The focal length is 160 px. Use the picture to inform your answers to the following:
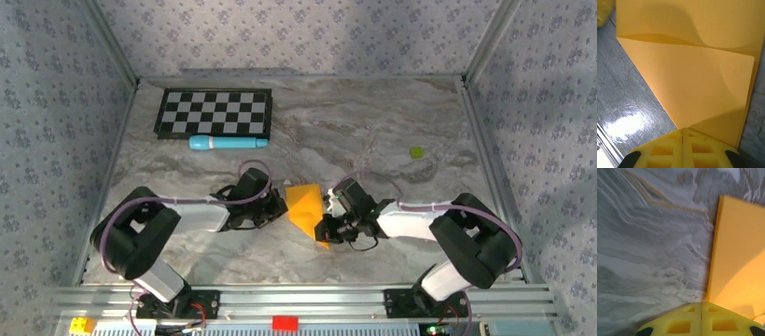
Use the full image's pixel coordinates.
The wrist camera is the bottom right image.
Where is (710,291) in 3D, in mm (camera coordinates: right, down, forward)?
(19, 25, 97)

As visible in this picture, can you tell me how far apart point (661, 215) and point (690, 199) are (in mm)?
18

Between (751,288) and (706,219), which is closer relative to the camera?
(706,219)

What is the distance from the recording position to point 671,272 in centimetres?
8.1

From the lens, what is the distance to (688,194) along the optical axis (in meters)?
0.08

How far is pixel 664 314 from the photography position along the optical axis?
8.5 cm

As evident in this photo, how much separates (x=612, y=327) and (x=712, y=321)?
4.4 cm

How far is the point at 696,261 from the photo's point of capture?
0.09 m

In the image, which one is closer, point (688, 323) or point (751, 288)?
point (688, 323)

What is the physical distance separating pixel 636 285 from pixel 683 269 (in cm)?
2.6

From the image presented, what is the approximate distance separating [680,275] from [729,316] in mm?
33

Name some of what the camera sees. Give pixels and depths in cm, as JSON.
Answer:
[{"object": "orange paper", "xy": [747, 260], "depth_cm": 10.8}]

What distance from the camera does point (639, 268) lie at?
2.80 inches

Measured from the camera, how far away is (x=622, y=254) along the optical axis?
66 millimetres

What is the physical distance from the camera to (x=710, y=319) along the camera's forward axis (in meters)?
0.07

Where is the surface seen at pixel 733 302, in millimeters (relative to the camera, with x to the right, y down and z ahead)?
(40, 38, 112)

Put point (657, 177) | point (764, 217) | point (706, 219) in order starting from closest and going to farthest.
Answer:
point (657, 177), point (706, 219), point (764, 217)

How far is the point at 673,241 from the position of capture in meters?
0.08
